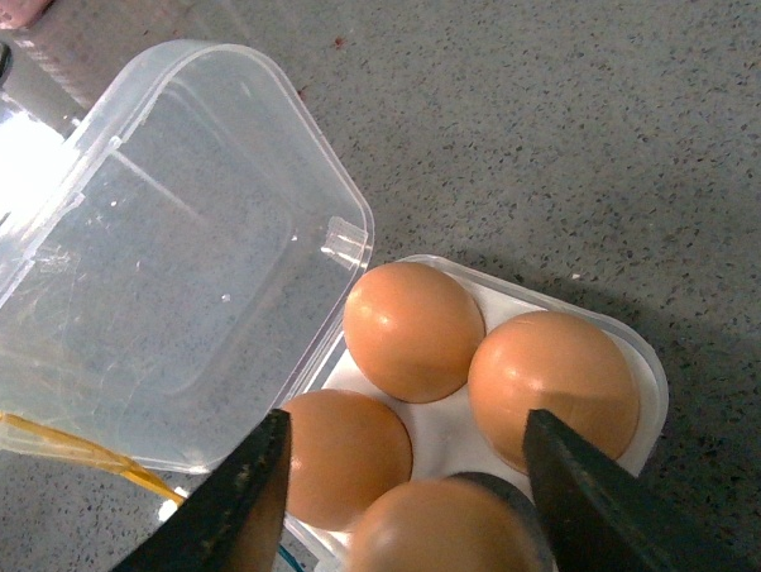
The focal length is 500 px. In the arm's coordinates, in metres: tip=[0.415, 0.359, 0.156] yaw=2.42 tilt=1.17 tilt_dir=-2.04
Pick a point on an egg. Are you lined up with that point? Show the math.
Egg: pixel (444, 544)
Where the gripper would land, going straight down: (476, 480)
Error right in the image ≈ 0.008 m (as if seen from straight overhead; perspective puts the point's pixel left of the landing spot)
Error up in the image ≈ -0.022 m
Image right, in the arm's axes = (cos(yaw), sin(yaw)) = (cos(2.42), sin(2.42)) = (-0.751, 0.661)
Image up, in the arm's axes = (-sin(yaw), cos(yaw)) = (-0.661, -0.751)
Move = error right × image right + error up × image up = 0.008 × (-0.751, 0.661) + (-0.022) × (-0.661, -0.751) = (0.009, 0.022) m
Target = tip + move = (0.415, 0.359) + (0.009, 0.022) = (0.424, 0.381) m
Distance to move = √(0.009² + 0.022²) = 0.024 m
Lined up (within 0.02 m)? 0.024 ≥ 0.02, so no
